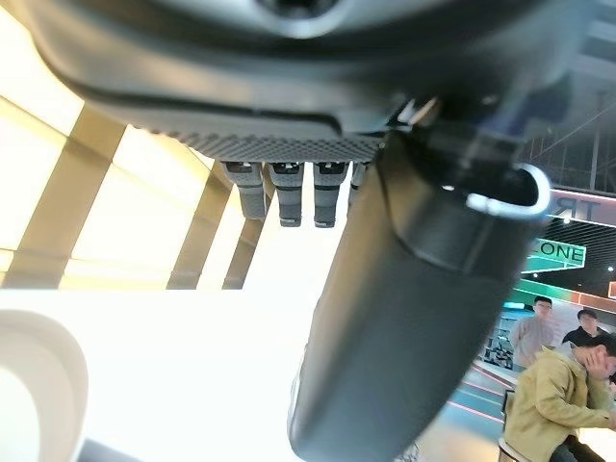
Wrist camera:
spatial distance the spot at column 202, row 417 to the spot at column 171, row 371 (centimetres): 10.8
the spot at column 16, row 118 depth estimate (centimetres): 53.9
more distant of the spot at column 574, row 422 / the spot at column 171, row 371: spot at column 574, row 422
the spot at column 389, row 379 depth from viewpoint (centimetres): 6.0
